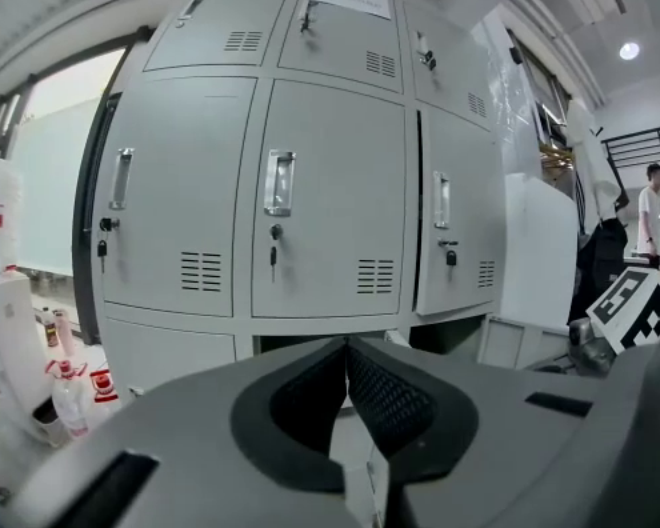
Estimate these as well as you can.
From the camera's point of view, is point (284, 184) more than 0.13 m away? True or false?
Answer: true
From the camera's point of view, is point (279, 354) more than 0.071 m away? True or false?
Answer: true
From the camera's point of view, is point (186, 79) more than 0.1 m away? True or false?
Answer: true
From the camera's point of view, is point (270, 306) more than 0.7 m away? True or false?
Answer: false
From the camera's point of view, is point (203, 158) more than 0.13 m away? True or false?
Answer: true
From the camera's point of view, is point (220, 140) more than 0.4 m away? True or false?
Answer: false
